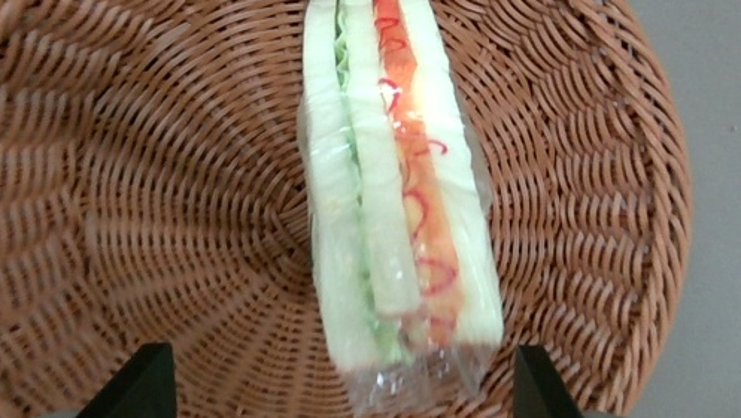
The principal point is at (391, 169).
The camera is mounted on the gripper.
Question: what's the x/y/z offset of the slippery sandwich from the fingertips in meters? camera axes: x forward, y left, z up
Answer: -0.009, -0.016, 0.025

